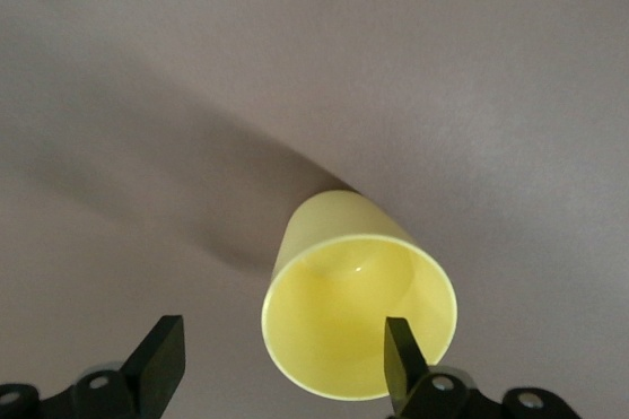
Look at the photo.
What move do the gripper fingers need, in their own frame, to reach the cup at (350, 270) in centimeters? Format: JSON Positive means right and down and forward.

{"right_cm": 3.3, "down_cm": -0.5, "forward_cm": 9.1}

